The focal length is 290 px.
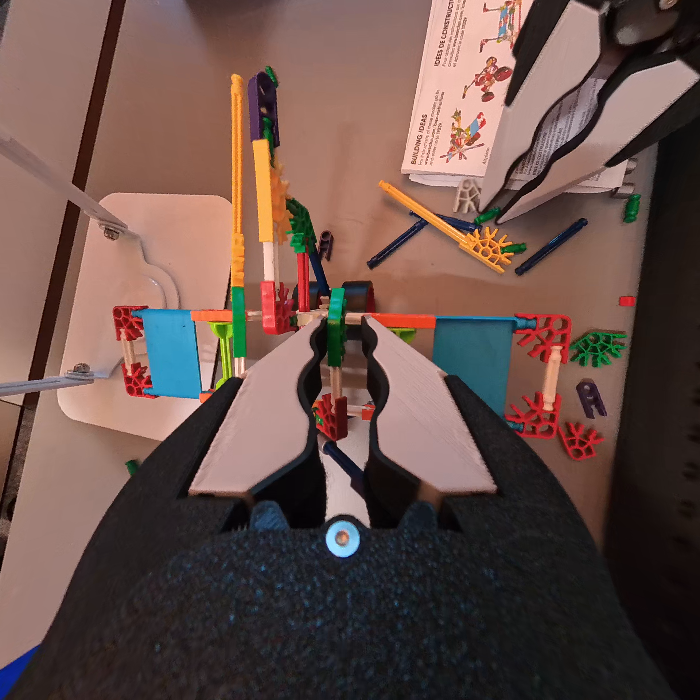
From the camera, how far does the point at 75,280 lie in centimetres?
30.1

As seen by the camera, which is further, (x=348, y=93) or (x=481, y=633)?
(x=348, y=93)

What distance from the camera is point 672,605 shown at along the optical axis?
0.548 ft

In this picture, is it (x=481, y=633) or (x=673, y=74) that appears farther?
(x=673, y=74)

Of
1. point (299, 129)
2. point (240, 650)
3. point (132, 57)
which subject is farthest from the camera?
point (132, 57)

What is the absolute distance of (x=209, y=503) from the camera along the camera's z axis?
60mm

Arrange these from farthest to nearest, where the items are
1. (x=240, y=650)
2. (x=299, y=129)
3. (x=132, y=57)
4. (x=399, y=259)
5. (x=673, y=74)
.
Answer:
(x=132, y=57) → (x=299, y=129) → (x=399, y=259) → (x=673, y=74) → (x=240, y=650)

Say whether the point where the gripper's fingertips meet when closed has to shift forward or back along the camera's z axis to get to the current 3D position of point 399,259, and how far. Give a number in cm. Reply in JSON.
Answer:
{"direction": "forward", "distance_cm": 8.2}

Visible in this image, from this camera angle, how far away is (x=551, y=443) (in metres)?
0.202

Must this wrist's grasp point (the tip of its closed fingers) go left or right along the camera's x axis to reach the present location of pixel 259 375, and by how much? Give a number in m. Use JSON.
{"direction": "left", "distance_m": 0.029}

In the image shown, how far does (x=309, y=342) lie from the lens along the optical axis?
11.2cm

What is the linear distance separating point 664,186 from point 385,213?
0.182 m

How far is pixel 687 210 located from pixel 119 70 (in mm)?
514

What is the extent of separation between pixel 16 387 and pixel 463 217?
1.116ft

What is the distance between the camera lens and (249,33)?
0.915 ft

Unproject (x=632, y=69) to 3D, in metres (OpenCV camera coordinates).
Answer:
(0.129, -0.128, 0.134)

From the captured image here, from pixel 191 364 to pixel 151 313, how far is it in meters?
0.039

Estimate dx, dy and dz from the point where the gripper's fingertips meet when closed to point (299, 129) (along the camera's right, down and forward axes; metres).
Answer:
(-0.045, -0.180, 0.109)

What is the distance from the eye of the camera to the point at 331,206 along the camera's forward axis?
249 mm

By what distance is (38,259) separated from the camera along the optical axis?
1.027ft

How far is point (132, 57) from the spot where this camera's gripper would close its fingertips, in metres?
0.400

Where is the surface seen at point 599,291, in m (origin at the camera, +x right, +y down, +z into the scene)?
(0.172, -0.041, 0.203)

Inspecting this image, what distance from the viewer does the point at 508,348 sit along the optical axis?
0.493 ft

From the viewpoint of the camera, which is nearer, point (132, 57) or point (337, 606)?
point (337, 606)

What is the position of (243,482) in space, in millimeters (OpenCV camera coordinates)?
(-23, 29, 64)

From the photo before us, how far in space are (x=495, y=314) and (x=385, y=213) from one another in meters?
0.118

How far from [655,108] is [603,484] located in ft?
0.693
